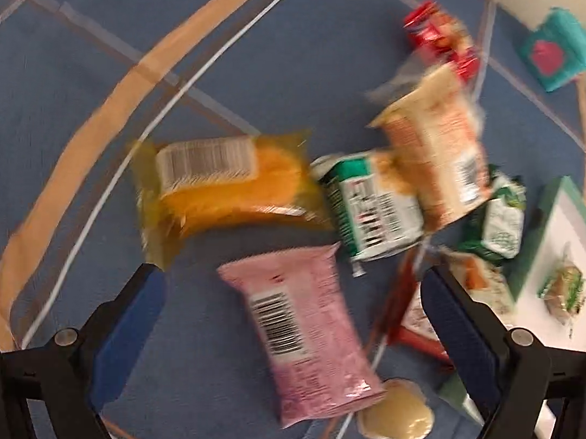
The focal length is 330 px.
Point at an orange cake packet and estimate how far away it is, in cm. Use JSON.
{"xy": [222, 184], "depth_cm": 15.9}
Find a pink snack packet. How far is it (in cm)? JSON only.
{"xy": [312, 324], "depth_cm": 15.5}
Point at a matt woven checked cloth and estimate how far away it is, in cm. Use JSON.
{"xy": [49, 108], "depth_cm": 19.3}
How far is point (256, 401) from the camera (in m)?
0.163
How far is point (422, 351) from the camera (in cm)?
17.5
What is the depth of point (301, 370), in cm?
14.7
